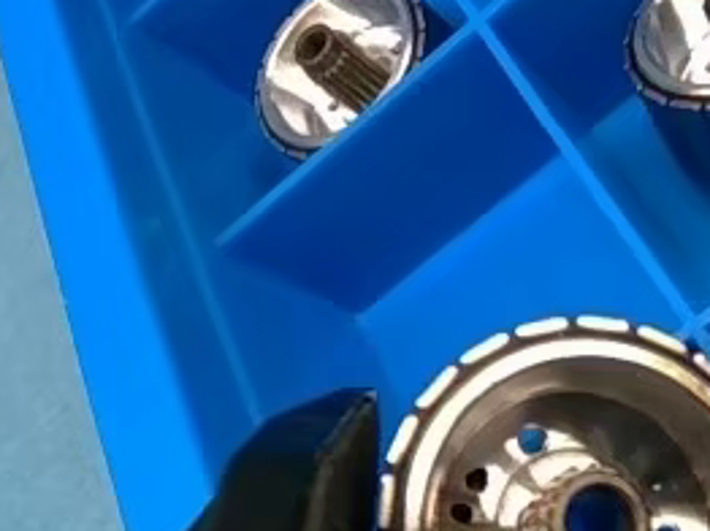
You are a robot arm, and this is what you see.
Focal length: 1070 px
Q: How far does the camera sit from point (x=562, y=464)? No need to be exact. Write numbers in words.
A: ten centimetres
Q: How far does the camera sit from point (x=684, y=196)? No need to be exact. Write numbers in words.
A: sixteen centimetres
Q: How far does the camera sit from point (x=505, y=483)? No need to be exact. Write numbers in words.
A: ten centimetres
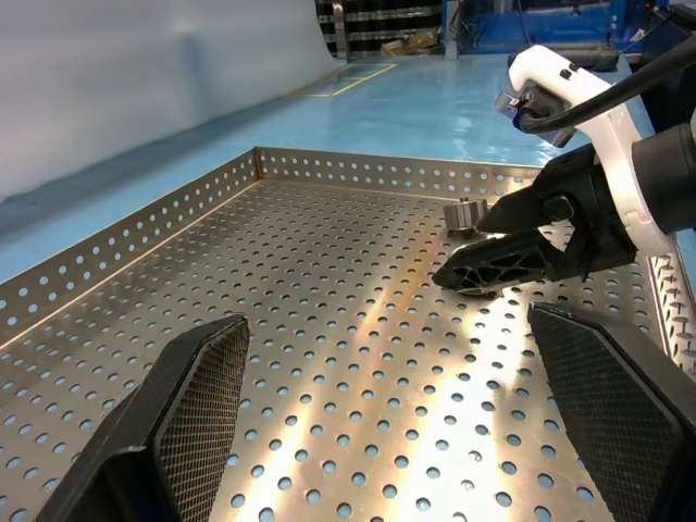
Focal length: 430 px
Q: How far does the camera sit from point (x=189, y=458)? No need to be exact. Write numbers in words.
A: seven centimetres
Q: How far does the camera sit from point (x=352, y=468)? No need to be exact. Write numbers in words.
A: nineteen centimetres
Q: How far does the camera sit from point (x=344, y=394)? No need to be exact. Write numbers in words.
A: twenty-two centimetres
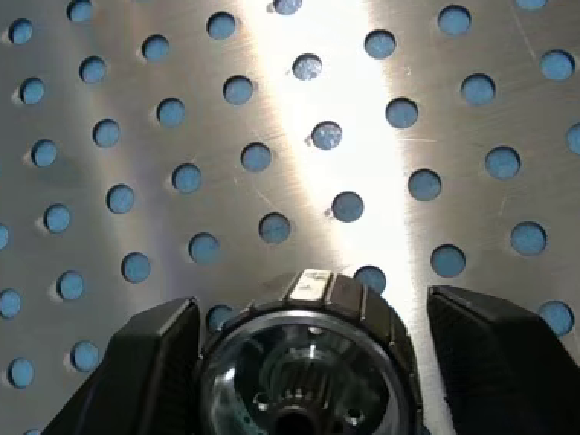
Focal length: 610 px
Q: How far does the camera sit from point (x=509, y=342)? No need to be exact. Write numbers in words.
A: eight centimetres
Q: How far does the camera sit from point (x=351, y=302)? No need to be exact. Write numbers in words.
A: ten centimetres
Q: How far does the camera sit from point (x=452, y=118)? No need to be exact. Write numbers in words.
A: thirteen centimetres
